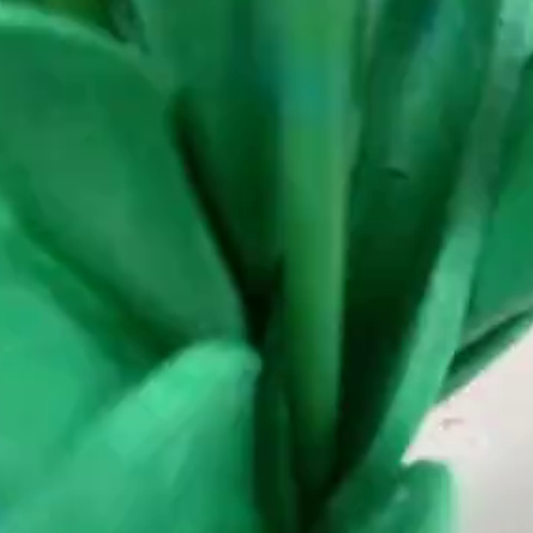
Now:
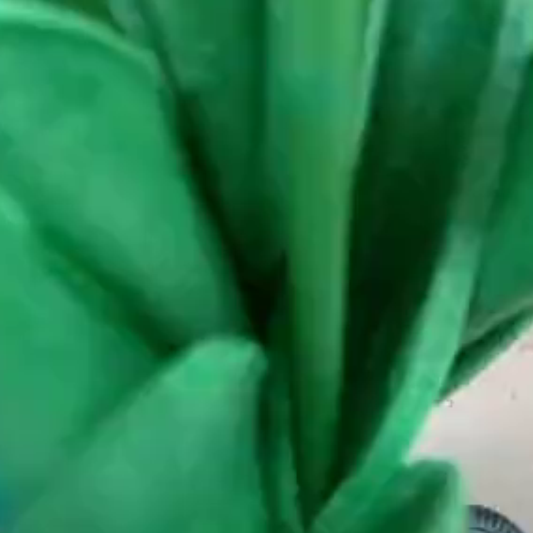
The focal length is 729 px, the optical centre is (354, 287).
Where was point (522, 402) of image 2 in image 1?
[461, 481]
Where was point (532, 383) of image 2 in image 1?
[464, 458]
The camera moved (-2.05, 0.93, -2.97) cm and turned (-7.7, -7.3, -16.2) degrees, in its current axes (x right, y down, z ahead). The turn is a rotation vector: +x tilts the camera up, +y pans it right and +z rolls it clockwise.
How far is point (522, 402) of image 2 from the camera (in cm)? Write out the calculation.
Same point in image 1: (461, 481)
Lens distortion: small
Without the rotation = (461, 481) rotated by (7.7, 7.3, 16.2) degrees = (507, 418)
Shift in y = 418 − 402 = 16 px
Pixels from centre = 418 − 287 = 131 px
Depth = (focal length × move down − pixels from centre × move ahead) / shift = (729 × 0.93 − 131 × (-2.97)) / 16 = (677.97 − (-389.07)) / 16 = 1067.04 / 16 = 66.7 cm
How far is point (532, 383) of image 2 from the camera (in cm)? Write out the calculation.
Same point in image 1: (464, 458)
Lens distortion: small
Without the rotation = (464, 458) rotated by (7.7, 7.3, 16.2) degrees = (517, 398)
Shift in x = 517 − 532 = -15 px
Pixels from centre = 517 − 354 = 163 px
Depth = (focal length × move right − pixels from centre × move ahead) / shift = (729 × (-2.05) − 163 × (-2.97)) / (-15) = (-1494.45 − (-484.11)) / (-15) = -1010.34 / (-15) = 67.4 cm
